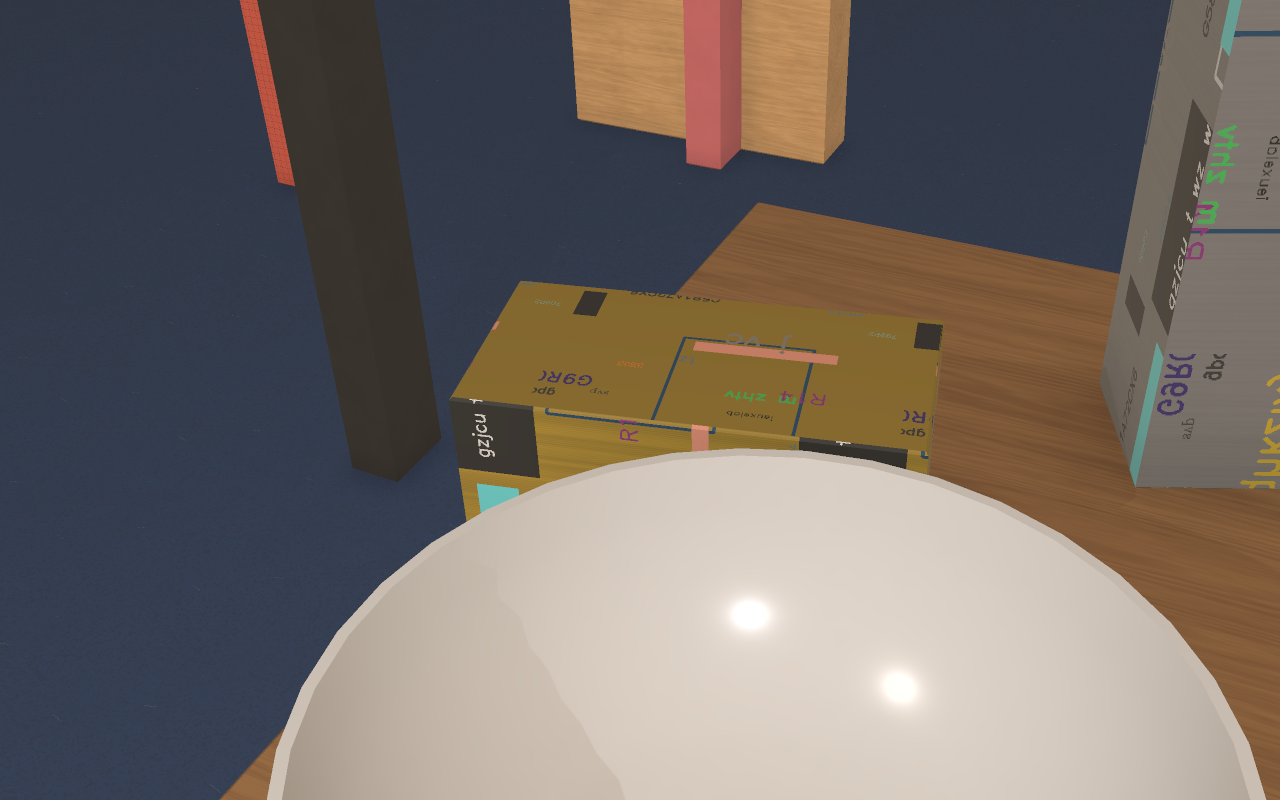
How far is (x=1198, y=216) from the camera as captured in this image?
394mm

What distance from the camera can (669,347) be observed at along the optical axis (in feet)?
1.315

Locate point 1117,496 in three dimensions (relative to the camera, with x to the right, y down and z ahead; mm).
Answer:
(154, 31, 450)

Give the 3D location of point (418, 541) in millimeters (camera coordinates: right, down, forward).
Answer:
(-267, 170, 1681)

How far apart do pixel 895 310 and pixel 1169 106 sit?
14.9 centimetres

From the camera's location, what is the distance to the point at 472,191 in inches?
95.20

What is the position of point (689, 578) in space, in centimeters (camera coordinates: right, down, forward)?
(1.3, 4.7, 36.9)

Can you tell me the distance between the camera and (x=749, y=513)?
0.365m

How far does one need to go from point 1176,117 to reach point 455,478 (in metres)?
1.432

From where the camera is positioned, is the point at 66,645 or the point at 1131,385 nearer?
the point at 1131,385

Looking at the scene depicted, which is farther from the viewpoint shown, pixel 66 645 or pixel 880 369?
pixel 66 645

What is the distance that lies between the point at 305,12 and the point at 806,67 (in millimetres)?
1142

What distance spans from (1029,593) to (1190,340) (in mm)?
126

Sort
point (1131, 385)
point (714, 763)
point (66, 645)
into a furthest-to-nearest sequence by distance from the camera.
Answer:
point (66, 645), point (1131, 385), point (714, 763)

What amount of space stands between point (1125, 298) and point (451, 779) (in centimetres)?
27.5

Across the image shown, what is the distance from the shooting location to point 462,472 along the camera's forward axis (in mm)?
400

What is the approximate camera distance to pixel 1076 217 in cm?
226.1

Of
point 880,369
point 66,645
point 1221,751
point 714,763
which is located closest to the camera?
point 1221,751

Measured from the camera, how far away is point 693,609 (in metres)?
0.370

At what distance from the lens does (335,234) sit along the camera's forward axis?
1573mm

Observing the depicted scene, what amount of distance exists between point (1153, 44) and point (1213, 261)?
8.741 feet

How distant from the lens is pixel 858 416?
1.216ft
